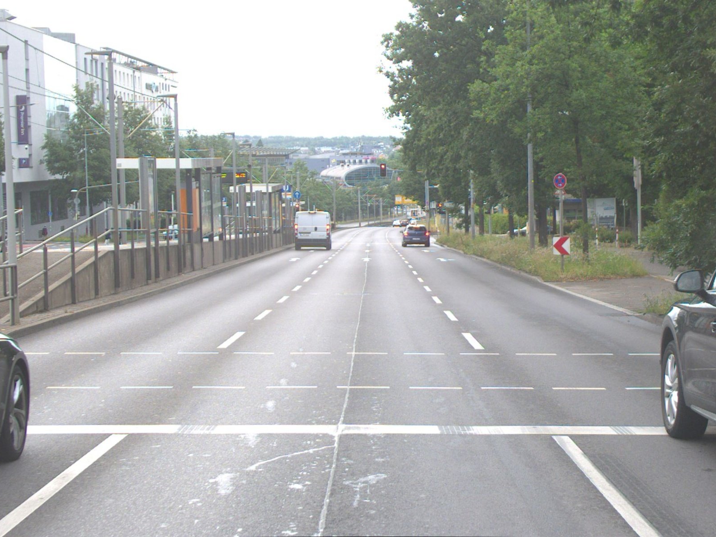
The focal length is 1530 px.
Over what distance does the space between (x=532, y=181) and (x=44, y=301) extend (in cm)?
3238

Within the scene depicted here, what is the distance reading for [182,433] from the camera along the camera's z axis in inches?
457

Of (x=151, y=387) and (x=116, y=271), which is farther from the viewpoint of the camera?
(x=116, y=271)

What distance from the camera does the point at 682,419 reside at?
11327 mm

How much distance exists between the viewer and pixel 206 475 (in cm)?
966

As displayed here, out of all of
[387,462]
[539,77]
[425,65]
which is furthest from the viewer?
[425,65]

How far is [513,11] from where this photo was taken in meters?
51.0

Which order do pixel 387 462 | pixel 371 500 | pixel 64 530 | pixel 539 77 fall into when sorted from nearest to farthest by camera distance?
pixel 64 530 < pixel 371 500 < pixel 387 462 < pixel 539 77

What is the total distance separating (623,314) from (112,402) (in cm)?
1546

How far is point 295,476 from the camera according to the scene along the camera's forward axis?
9617mm

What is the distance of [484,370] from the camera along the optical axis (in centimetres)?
1690

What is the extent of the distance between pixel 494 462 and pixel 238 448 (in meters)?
1.86

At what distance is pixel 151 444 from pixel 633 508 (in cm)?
394

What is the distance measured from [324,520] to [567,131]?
37.6m

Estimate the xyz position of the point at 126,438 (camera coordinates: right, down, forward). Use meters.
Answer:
(-1.70, 1.24, 11.28)

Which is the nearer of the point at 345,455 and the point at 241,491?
the point at 241,491

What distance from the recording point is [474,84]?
177 feet

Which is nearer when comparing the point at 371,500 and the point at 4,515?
the point at 4,515

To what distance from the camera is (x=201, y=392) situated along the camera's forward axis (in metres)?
14.5

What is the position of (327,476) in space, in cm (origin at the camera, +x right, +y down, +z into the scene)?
(-19, 130, 964)

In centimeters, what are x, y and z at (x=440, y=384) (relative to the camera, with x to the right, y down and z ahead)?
(84, 118, 1566)

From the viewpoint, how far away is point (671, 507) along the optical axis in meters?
8.60

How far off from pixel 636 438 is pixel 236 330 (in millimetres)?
12477
